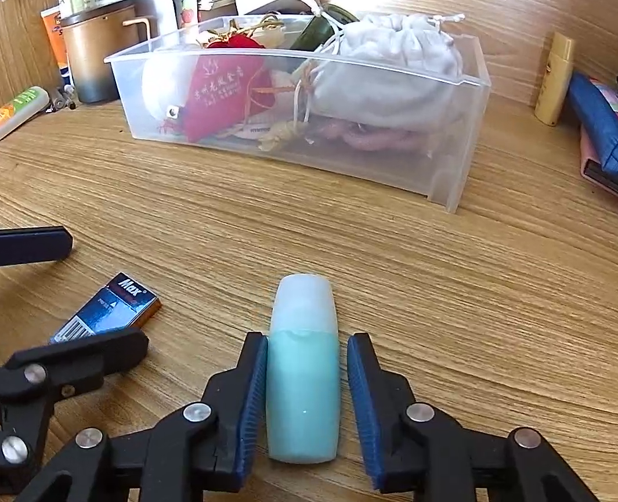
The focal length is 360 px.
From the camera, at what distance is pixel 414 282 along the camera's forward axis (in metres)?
0.15

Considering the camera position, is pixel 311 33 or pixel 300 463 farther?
pixel 311 33

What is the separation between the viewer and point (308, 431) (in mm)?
99

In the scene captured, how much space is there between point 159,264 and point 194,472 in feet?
0.39

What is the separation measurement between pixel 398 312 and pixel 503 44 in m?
0.35

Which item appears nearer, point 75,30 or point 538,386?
point 538,386

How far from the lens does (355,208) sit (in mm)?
192

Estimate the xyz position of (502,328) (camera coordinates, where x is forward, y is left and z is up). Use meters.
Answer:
(0.135, -0.083, -0.033)

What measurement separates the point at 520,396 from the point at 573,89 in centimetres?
31.7

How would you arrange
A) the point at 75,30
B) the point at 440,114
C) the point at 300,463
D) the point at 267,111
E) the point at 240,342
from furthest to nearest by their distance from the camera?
the point at 75,30
the point at 267,111
the point at 440,114
the point at 240,342
the point at 300,463

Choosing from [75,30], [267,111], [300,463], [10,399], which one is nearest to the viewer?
[10,399]

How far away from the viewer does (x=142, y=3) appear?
30.6 centimetres

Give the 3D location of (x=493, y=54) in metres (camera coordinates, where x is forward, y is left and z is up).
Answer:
(0.322, -0.209, 0.222)

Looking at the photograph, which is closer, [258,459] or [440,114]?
[258,459]

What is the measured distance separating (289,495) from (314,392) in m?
0.04

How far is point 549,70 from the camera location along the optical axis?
0.27 metres

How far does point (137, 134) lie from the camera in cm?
25.5

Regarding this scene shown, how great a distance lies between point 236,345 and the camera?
131mm

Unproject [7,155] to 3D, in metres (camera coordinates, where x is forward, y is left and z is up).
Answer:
(0.265, 0.313, 0.101)

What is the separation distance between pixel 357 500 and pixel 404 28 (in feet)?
0.66

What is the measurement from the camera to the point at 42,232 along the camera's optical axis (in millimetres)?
146

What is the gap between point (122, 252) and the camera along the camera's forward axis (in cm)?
16.7

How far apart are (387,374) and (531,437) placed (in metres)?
0.04
